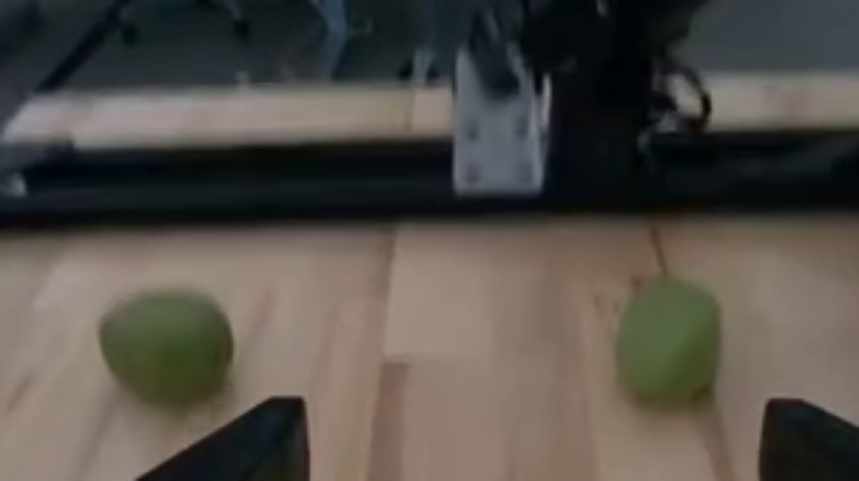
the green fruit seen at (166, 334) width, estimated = 2 inches
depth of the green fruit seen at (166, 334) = 15 inches
